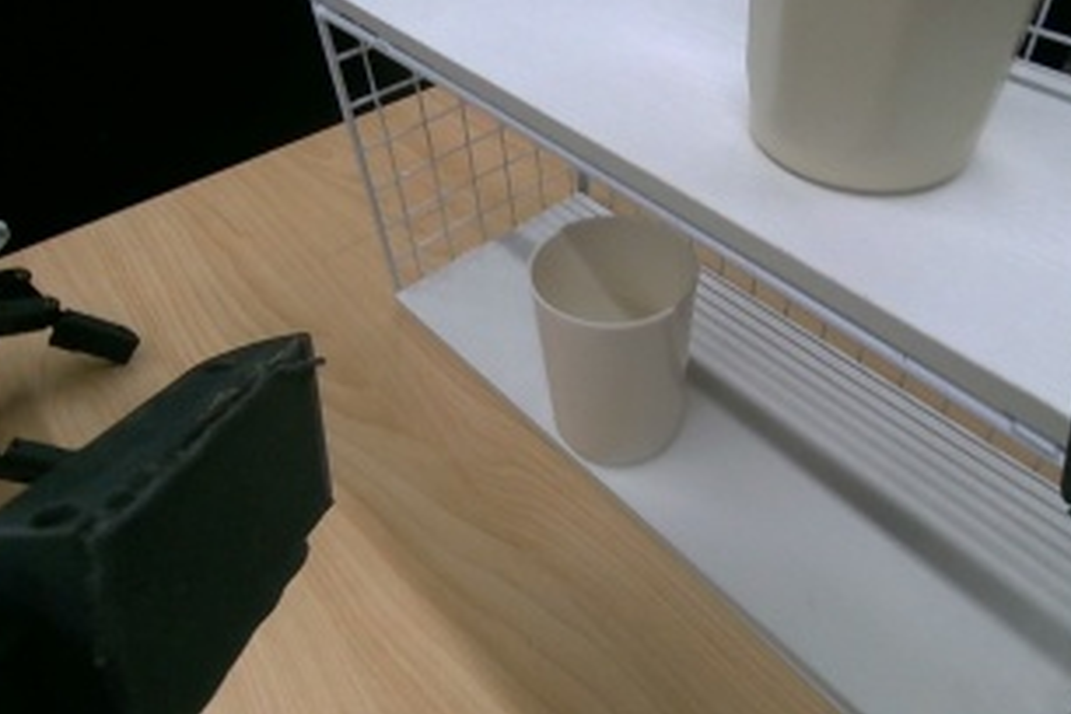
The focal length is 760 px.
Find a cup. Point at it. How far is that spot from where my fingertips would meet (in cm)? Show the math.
Where the fingertips would meet: at (688, 341), depth: about 11.2 cm
Cup: at (610, 267), depth: about 35.7 cm
Ahead = object depth - fingertip depth = 35.7 - 11.2 = 24.5 cm
Right of the fingertips: about -1.7 cm
Down from the fingertips: about -2.0 cm
Distance = sqrt(ahead^2 + right^2 + down^2) = sqrt(24.5^2 + (-1.7)^2 + (-2.0)^2) = 24.6 cm
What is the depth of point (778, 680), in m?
0.31
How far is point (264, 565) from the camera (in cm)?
7.4
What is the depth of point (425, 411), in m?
0.41
